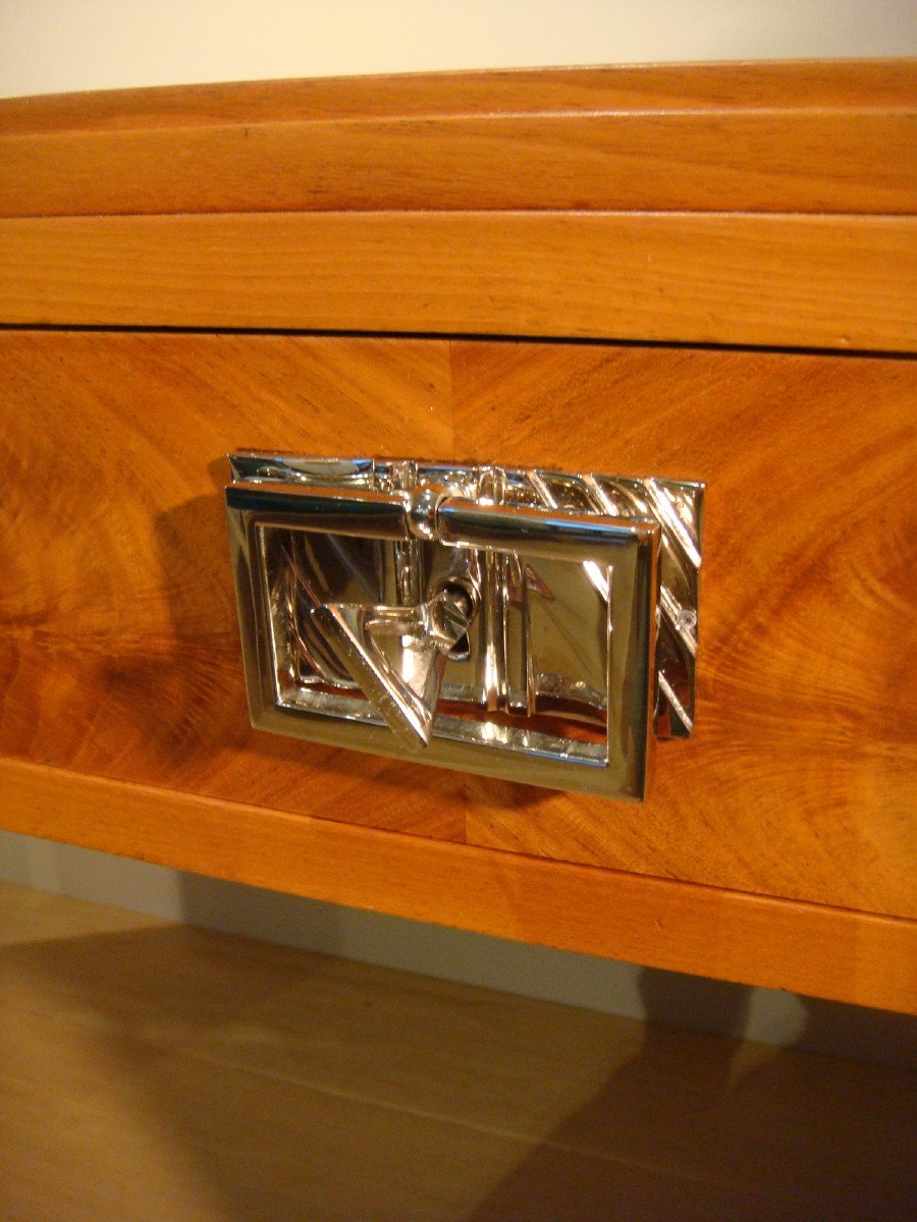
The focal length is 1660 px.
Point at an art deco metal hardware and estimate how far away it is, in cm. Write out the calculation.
Position in the image: (469, 612)
Edges: (233, 568), (692, 653)
Size in the image = √((692 − 233)² + (653 − 568)²) = 467 px
Actual size ≈ 8.0 cm
Distance = focal length × actual size / size in the image = 1660 × 8.0 / 467 = 28.4 cm
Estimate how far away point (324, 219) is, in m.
0.279
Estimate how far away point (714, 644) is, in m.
0.281
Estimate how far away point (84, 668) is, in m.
0.333
